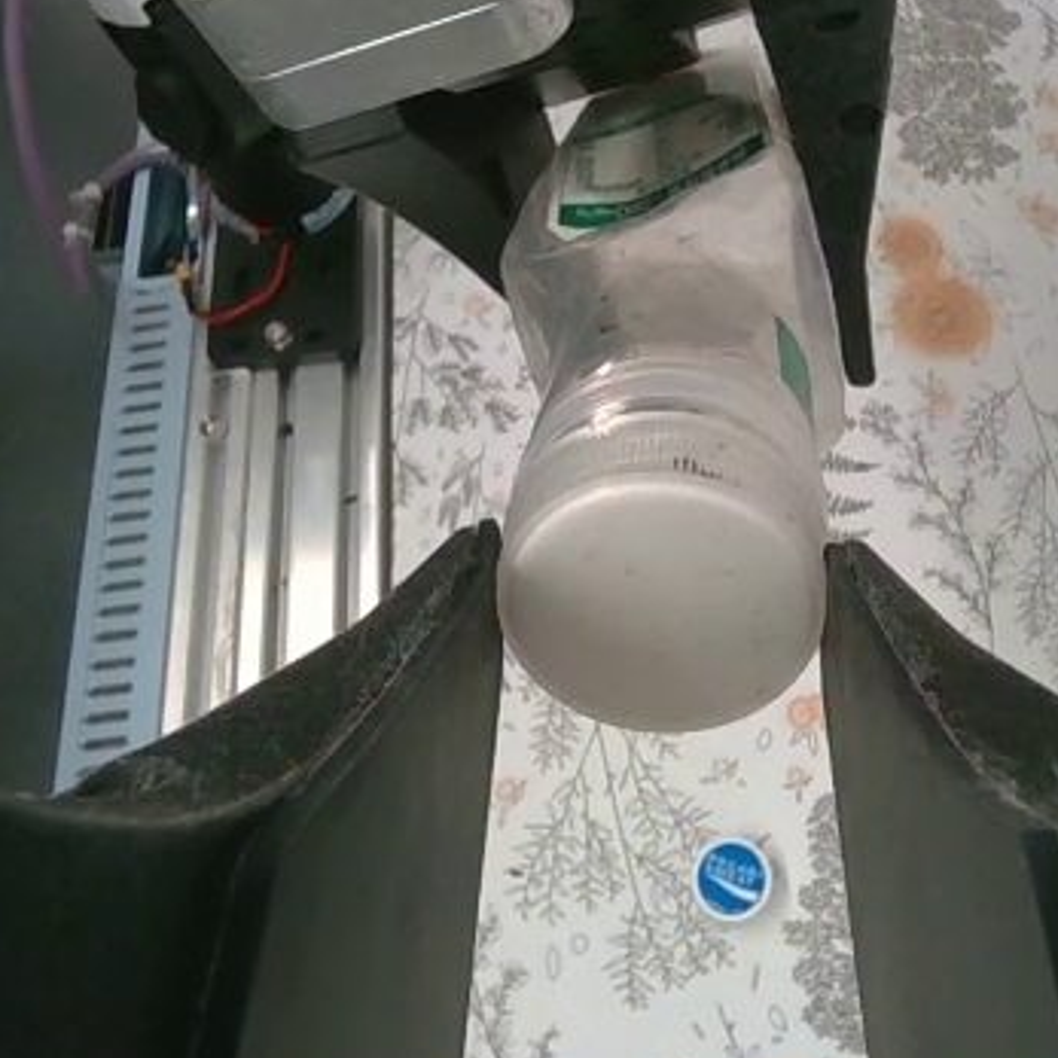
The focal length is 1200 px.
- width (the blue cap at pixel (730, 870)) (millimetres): 28
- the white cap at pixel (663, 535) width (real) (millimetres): 37
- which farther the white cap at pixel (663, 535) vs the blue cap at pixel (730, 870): blue cap
